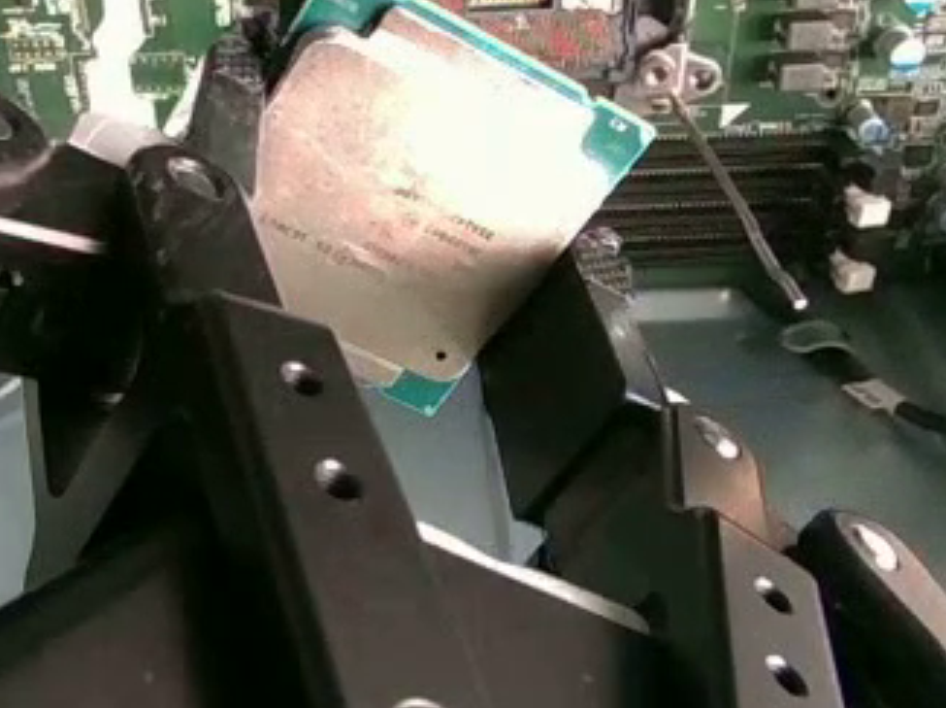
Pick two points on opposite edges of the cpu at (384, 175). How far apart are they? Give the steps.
Real size: about 4.1 cm
Edge pixels: (267, 102), (541, 274)
Size in pixels = sqrt((541 - 267)^2 + (274 - 102)^2) = 324 px
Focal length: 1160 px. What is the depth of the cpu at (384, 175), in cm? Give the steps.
Distance = focal length * real size / size in pixels = 1160 * 4.1 / 324 = 14.7 cm
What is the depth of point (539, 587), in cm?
8.9
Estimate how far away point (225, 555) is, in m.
0.077
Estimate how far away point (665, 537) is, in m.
0.102
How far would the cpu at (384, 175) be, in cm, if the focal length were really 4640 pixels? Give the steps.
Distance = focal length * real size / size in pixels = 4640 * 4.1 / 324 = 58.7 cm
